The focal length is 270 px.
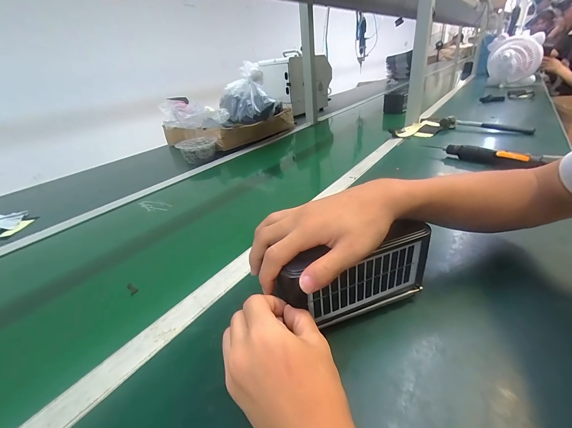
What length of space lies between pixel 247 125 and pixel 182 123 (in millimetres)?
266

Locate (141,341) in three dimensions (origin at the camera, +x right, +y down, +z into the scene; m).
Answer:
(-0.167, 0.148, 0.316)

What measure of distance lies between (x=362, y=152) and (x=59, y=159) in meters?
2.287

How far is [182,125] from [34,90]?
1109 mm

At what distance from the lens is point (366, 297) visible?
30.3 cm

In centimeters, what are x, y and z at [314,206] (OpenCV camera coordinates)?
(3.0, -0.8, 28.2)

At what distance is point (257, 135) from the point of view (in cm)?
107.5

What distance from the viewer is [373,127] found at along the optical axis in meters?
2.198

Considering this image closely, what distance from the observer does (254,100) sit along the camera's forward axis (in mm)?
1068

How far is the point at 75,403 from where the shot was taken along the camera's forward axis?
0.262 m

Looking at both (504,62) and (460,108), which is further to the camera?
(460,108)

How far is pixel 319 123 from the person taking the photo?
4.374 feet

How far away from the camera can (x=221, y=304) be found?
363 mm

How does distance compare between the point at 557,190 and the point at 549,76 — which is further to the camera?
the point at 549,76

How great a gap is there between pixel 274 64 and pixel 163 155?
75.6cm

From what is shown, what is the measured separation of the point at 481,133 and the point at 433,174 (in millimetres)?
373

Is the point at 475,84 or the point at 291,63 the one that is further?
the point at 475,84

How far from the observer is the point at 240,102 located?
3.523ft

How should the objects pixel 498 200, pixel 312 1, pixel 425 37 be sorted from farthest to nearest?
pixel 312 1 → pixel 425 37 → pixel 498 200

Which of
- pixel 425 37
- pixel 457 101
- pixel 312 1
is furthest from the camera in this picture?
pixel 457 101

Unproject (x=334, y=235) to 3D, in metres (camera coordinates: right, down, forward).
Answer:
(0.045, 0.020, 0.252)

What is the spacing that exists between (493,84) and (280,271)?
206.4 centimetres

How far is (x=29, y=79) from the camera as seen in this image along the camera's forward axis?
1415mm
